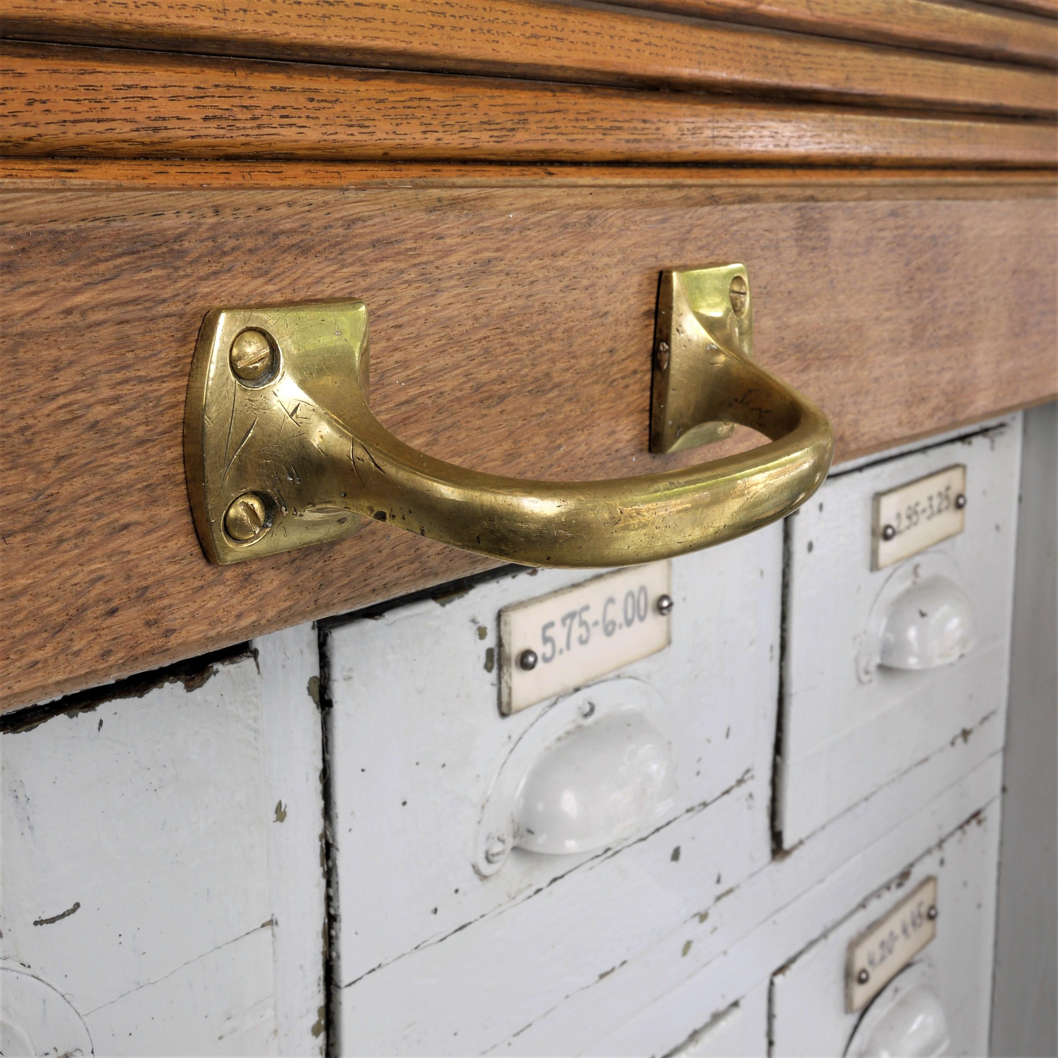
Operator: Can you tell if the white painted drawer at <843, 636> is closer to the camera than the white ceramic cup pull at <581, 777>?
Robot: No.
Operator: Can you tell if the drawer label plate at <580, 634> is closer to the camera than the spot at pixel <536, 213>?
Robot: No.
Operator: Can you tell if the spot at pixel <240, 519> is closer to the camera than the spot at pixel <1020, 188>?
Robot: Yes.
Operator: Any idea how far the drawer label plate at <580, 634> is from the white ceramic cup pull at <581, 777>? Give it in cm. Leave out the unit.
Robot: 3.5
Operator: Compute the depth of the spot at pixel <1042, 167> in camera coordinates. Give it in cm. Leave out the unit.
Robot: 43.7
